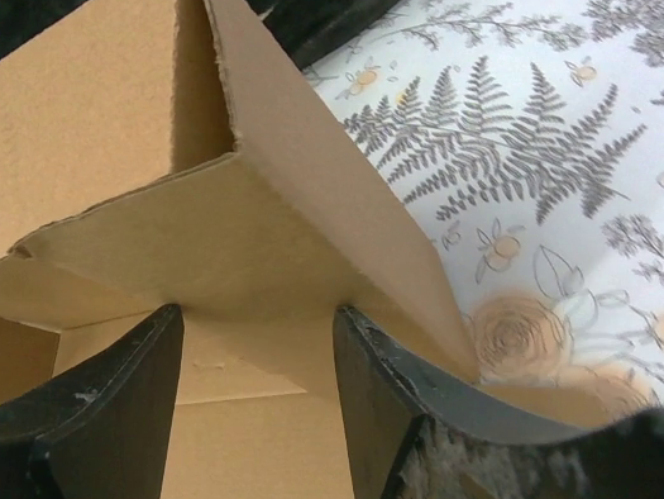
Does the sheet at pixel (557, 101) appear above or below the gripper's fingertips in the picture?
Above
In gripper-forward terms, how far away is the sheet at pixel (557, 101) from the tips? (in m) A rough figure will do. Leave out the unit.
0.14
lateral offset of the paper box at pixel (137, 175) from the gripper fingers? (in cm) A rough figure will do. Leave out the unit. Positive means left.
+2
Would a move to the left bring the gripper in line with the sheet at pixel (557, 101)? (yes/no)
No
